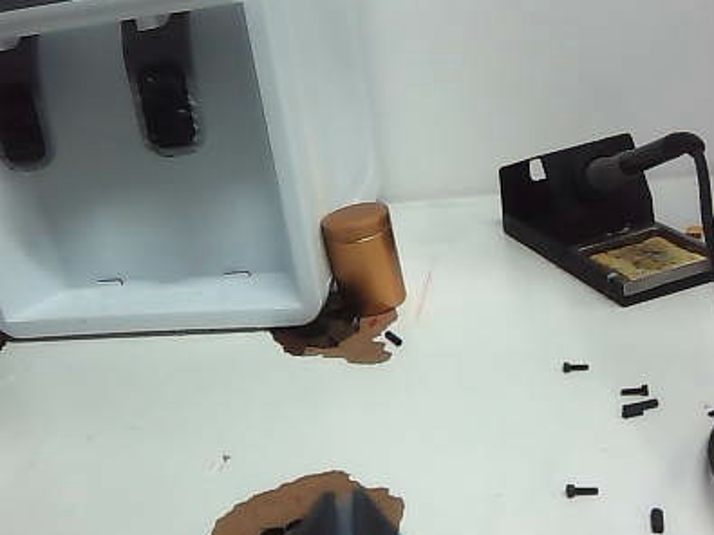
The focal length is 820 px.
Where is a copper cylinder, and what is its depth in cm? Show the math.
Pixel: (360, 259)
Edges: (351, 204), (375, 315)
Size in pixels = sqrt((375 - 351)^2 + (315 - 204)^2) = 114 px
Physical size ≈ 7.8 cm
Depth = focal length * physical size / size in pixels = 820 * 7.8 / 114 = 56.1 cm
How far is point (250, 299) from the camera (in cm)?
57.3
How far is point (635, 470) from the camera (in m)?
0.38
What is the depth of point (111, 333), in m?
0.60
